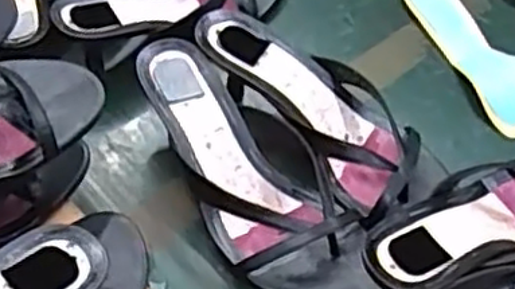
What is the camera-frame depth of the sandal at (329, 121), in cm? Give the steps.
Edge pixels: (219, 10), (412, 199)
True span across the view: about 20.8 cm
Apparent span = sqrt((412 - 219)^2 + (199 - 10)^2) = 270 px
Focal length: about 830 px
Depth = focal length * true span / apparent span = 830 * 20.8 / 270 = 63.9 cm
